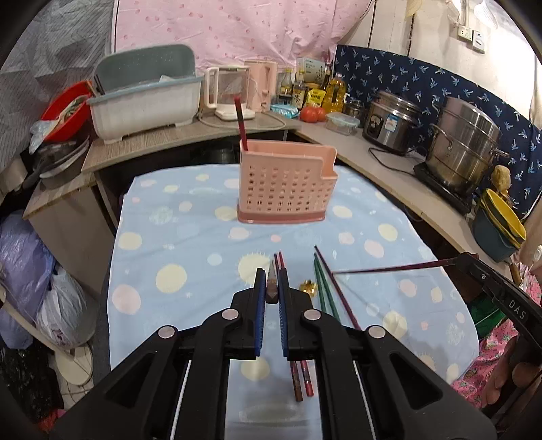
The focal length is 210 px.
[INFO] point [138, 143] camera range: 21 inches.
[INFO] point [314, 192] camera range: 15 inches.
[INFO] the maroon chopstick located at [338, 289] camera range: 12 inches.
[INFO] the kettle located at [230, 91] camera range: 35 inches.
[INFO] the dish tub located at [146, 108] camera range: 20 inches.
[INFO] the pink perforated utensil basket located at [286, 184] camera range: 14 inches.
